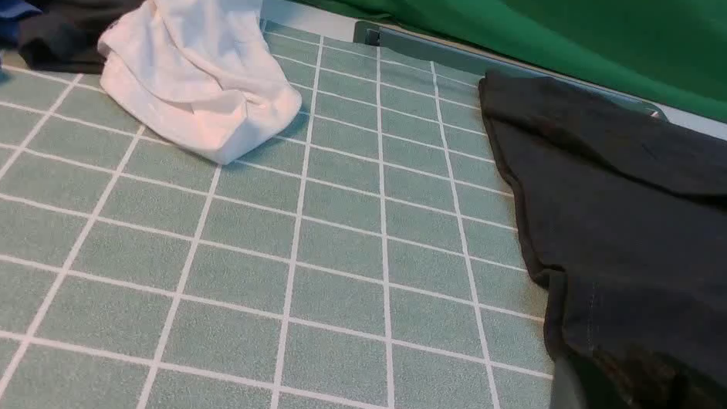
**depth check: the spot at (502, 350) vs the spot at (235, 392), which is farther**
spot at (502, 350)

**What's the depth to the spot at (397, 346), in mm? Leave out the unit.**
322

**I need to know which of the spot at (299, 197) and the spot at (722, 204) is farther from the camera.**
spot at (722, 204)

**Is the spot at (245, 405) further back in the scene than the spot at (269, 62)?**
no

